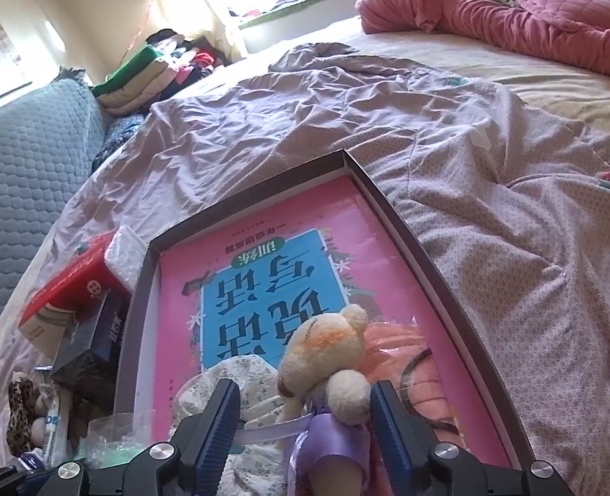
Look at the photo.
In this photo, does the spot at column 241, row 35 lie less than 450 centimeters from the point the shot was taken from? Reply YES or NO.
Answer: YES
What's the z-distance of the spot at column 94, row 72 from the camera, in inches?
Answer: Close to 76.2 inches.
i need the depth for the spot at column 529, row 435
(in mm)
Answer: Around 116 millimeters.
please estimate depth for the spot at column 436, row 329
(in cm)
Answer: I'd say 17.8 centimeters.
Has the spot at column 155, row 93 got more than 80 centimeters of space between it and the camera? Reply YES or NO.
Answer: YES
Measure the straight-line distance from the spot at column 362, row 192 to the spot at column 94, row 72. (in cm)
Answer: Approximately 272.8 centimeters.
